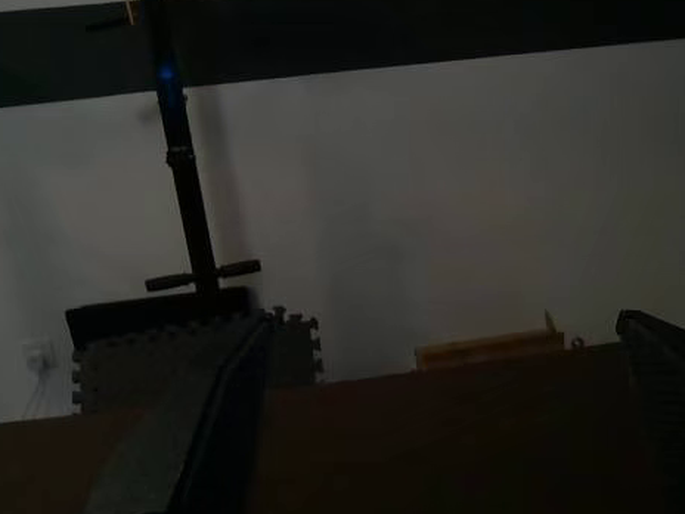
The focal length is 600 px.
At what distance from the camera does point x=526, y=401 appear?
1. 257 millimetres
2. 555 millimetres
2. 555 millimetres
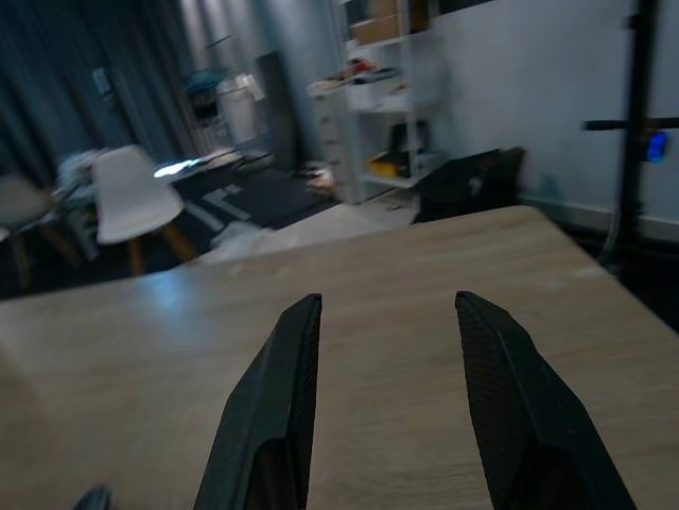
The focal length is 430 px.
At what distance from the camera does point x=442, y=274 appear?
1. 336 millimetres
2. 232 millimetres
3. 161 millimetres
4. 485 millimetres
4. 485 millimetres
